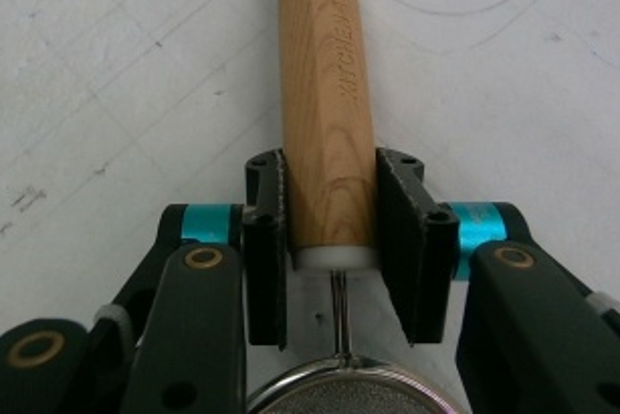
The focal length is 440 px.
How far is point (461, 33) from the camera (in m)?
0.123
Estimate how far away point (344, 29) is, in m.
0.097
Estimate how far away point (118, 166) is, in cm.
12.0
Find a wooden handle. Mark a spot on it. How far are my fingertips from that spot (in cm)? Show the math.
Where the fingertips would meet: at (319, 196), depth ≈ 11.2 cm
Wooden handle: at (324, 79), depth ≈ 9.1 cm
Ahead = object depth - fingertip depth = 9.1 - 11.2 = -2.1 cm
Right of the fingertips ≈ -0.1 cm
Down from the fingertips ≈ -2.6 cm
Distance = √(ahead² + right² + down²) = √((-2.1)² + (-0.1)² + (-2.6)²) = 3.3 cm
